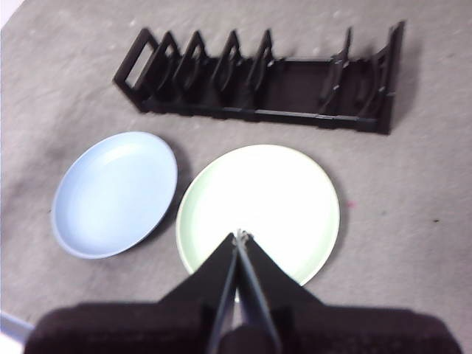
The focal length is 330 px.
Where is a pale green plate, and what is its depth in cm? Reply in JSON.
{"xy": [268, 191], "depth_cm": 43.8}
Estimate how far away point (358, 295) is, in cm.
35.4
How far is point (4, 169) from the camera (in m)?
0.604
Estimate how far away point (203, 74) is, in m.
0.558
